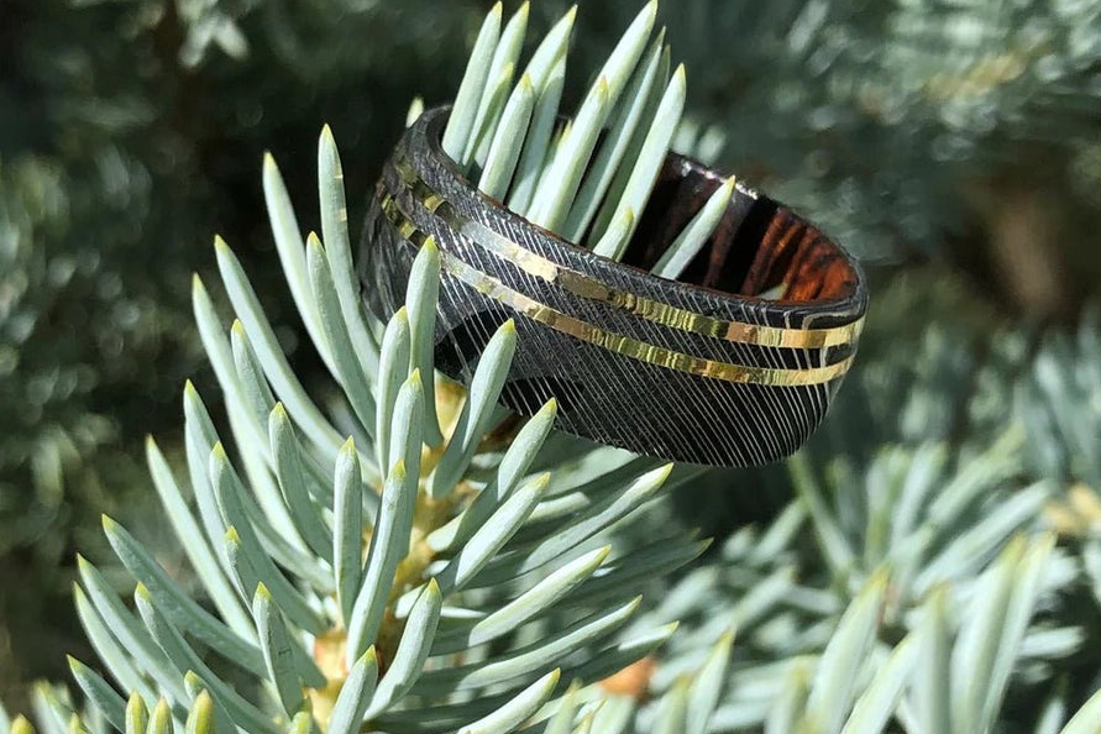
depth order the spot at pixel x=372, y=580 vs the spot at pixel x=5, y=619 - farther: The spot at pixel x=5, y=619.
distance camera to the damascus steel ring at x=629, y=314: 2.7 inches.
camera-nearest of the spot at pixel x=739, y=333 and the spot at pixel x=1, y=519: The spot at pixel x=739, y=333.
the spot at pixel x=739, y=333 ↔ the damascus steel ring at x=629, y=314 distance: 0.2 inches.
